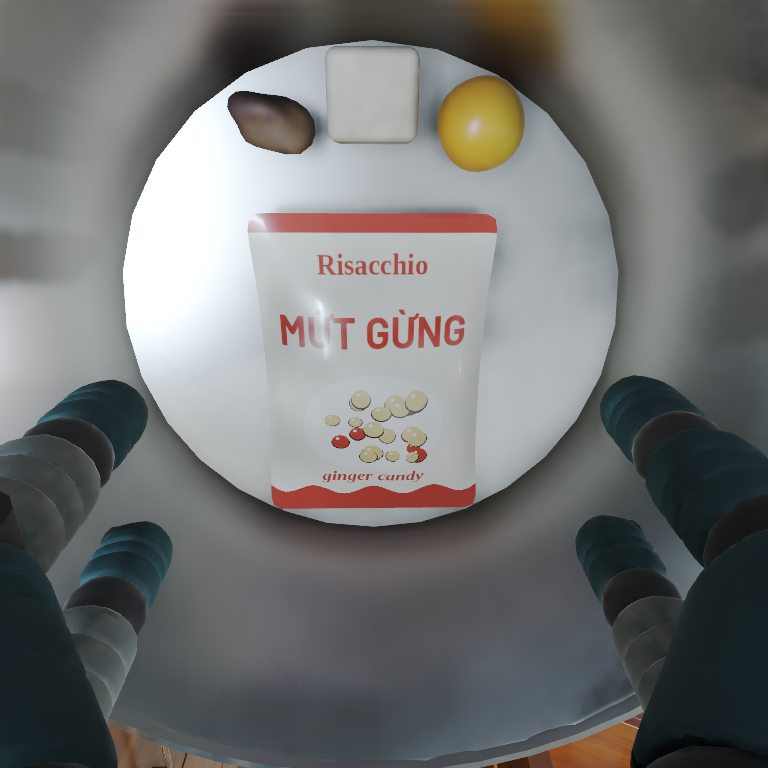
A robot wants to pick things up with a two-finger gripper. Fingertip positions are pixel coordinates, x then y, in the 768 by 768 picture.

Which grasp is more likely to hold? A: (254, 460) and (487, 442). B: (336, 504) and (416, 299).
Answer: A

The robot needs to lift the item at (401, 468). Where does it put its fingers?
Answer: [[248, 369], [496, 371]]

